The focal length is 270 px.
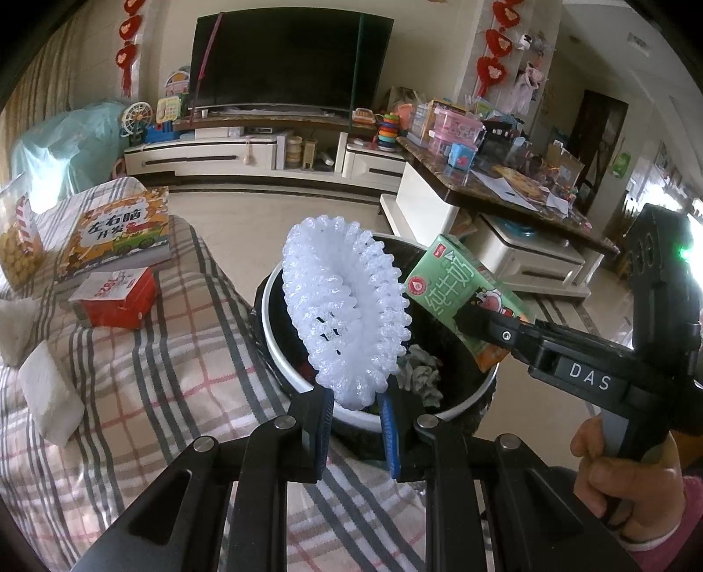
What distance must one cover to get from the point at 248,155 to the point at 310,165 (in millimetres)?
383

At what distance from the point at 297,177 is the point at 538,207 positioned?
4.196 feet

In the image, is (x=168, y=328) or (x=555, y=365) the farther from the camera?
(x=168, y=328)

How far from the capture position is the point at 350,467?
0.141m

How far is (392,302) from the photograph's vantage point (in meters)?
0.108

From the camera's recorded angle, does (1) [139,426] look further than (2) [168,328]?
No

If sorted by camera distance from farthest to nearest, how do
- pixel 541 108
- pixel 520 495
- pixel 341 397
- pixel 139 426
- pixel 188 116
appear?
1. pixel 541 108
2. pixel 188 116
3. pixel 139 426
4. pixel 341 397
5. pixel 520 495

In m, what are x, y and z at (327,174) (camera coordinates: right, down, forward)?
(-0.170, -0.757, 1.482)

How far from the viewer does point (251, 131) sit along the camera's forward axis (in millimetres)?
1304

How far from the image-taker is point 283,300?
215 mm

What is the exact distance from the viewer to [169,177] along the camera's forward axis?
4.323ft

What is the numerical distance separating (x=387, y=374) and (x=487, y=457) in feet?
0.151

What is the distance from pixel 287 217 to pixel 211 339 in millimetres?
1257

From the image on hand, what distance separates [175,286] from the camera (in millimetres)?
210

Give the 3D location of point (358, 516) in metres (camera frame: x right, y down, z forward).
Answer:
(0.001, 0.123, 0.120)

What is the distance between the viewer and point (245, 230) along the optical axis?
1.192 meters

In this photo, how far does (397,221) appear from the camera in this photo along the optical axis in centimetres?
119.0

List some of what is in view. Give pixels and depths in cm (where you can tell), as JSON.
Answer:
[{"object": "snack bag", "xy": [17, 247]}, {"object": "red box", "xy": [116, 297]}, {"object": "white foam fruit net", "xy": [342, 303]}, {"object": "black-lined trash bin", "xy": [281, 356], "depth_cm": 16.5}, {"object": "plaid-covered sofa", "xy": [132, 396], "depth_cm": 13.3}, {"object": "carton", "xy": [465, 295], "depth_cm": 15.9}]
